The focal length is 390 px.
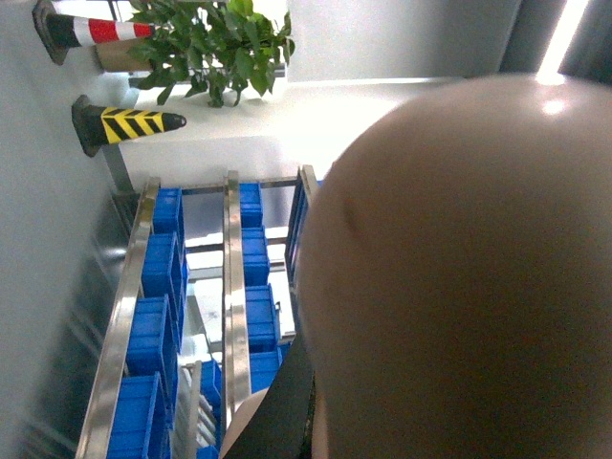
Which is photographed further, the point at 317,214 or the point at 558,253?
the point at 317,214

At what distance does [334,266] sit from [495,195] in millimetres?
27

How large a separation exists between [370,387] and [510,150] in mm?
41

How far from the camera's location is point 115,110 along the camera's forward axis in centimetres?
244.0

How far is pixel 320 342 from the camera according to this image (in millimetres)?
68

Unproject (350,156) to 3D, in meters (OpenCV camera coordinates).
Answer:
(0.006, -0.015, 0.069)

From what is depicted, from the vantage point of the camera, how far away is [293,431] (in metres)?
0.079

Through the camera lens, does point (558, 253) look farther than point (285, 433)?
No

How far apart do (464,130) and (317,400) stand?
5.6cm

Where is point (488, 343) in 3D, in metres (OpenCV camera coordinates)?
(0.024, 0.014, 0.052)

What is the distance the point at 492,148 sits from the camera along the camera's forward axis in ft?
0.177

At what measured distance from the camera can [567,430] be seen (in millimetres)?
54

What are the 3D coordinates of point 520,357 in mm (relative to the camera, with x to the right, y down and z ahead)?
(28, 16, 52)

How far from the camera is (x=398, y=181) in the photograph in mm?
59

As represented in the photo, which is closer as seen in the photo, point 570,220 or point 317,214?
point 570,220

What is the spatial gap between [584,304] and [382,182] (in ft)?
0.104

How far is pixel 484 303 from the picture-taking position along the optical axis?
2.05 inches

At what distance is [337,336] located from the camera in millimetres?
64

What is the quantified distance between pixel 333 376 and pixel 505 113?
0.050 metres

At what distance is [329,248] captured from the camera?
6.5cm
